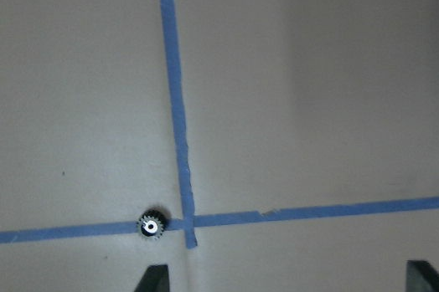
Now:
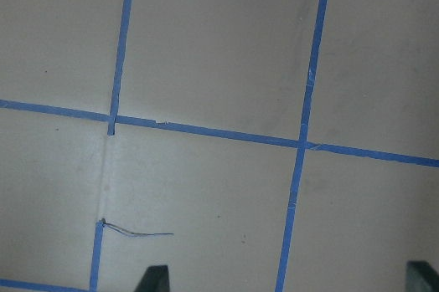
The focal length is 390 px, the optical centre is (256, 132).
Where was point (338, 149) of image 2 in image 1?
out of view
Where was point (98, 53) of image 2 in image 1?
[140, 126]
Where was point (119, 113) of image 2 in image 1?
[197, 212]
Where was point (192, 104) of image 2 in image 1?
[312, 172]
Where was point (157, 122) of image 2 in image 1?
[262, 213]
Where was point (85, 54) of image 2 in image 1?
[120, 132]
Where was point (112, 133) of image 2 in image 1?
[194, 244]
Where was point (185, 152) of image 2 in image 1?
[316, 249]
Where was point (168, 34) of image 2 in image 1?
[250, 68]
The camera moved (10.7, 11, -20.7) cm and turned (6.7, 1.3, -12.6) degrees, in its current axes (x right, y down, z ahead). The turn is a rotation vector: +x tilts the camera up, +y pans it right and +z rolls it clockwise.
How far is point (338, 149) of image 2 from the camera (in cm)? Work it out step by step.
In image 1: out of view, so can't triangulate
Estimated depth ≈ 50.7 cm
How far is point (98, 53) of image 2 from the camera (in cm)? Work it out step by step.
In image 1: (140, 126)
Lens distortion: small
With the camera's turn undone = (140, 126) rotated by (-6.7, -1.3, 12.6) degrees = (129, 145)
Disparity in y = 145 - 53 = 92 px
Pixels from centre = 145 - 132 = 13 px
Depth = (focal length * move down - pixels from centre * move ahead) / disparity = (390 * 11 - 13 * (-20.7)) / 92 = (4290 - (-269.1)) / 92 = 4559.1 / 92 = 49.6 cm
